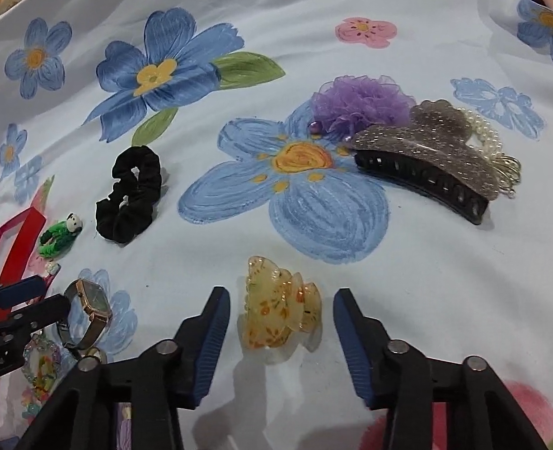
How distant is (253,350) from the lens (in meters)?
0.126

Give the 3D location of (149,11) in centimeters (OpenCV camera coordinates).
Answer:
(-21.2, -35.3, 32.5)

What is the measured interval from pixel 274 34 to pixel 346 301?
1.165 ft

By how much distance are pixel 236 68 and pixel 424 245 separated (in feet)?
0.934

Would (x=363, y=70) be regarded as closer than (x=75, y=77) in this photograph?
Yes

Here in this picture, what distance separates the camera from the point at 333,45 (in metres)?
0.285

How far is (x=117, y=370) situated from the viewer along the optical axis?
0.216 ft

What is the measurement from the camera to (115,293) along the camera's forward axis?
0.170 meters

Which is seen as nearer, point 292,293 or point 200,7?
point 292,293

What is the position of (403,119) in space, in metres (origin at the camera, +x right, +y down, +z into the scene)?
(0.079, -0.066, 0.153)

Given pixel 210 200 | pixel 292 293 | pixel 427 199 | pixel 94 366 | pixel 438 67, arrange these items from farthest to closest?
pixel 438 67 > pixel 210 200 > pixel 427 199 > pixel 292 293 > pixel 94 366

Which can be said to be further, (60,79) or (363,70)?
(60,79)

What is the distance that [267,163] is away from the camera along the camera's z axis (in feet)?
0.647

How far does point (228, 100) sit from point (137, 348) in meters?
0.245

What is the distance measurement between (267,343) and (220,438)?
0.184ft

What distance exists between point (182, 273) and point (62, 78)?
49.5 centimetres

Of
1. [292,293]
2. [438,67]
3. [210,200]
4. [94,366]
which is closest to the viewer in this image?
[94,366]

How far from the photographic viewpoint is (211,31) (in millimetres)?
345

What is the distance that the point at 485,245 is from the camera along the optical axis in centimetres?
11.6

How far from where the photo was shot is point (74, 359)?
0.492 feet

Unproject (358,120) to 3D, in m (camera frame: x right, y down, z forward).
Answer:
(0.055, -0.069, 0.171)

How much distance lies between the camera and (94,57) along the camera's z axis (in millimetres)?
347

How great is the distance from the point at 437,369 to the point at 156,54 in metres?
0.501
